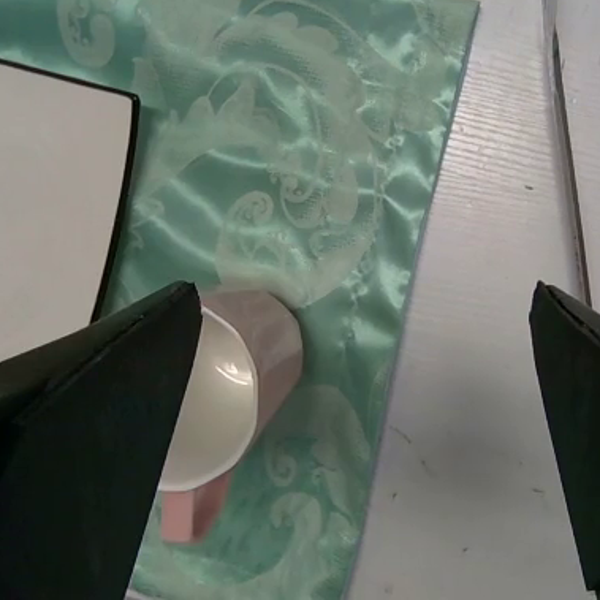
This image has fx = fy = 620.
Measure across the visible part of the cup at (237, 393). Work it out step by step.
Actual span ≈ 11.8 cm
Edge pixels: (206, 532), (261, 291)
Span in the image = √((261 - 206)² + (532 - 291)²) = 247 px
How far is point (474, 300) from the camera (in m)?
0.356
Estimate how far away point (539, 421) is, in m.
0.354
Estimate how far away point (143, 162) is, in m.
0.373
